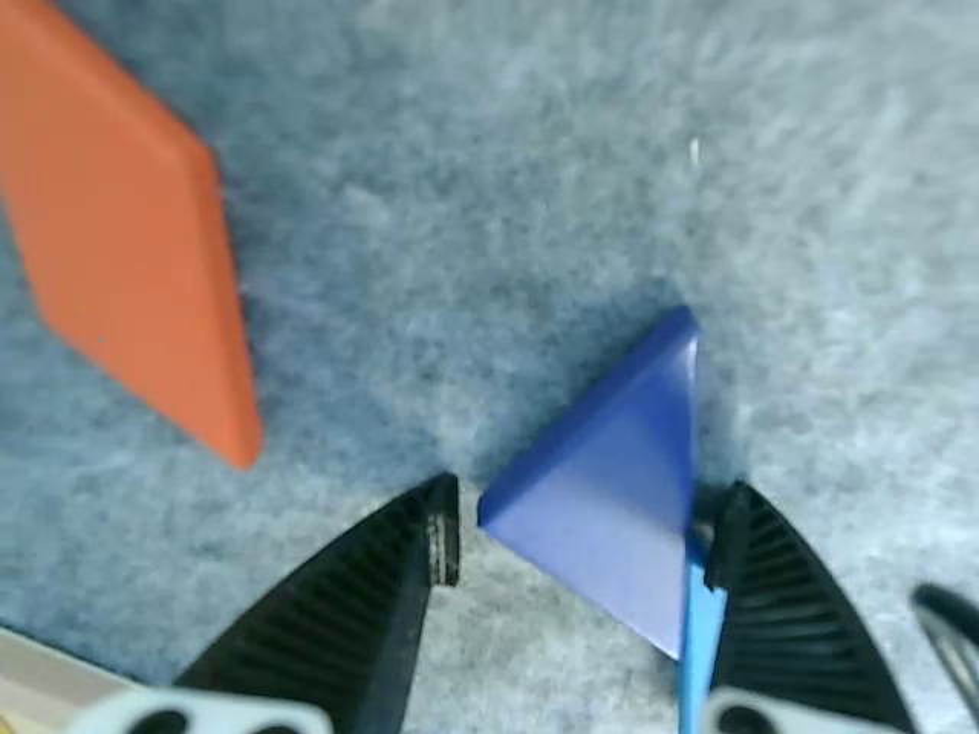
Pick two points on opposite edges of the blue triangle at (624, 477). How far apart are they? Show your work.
Actual size: about 3.0 cm
Edge pixels: (507, 467), (692, 483)
Apparent size = sqrt((692 - 507)^2 + (483 - 467)^2) = 186 px
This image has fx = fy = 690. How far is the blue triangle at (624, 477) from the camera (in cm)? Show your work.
Distance from the camera = focal length * actual size / apparent size = 690 * 3.0 / 186 = 11.1 cm
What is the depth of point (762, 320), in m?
0.105
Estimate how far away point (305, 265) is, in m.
0.102
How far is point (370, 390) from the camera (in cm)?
11.1
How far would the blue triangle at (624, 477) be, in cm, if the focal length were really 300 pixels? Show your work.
Distance from the camera = focal length * actual size / apparent size = 300 * 3.0 / 186 = 4.8 cm
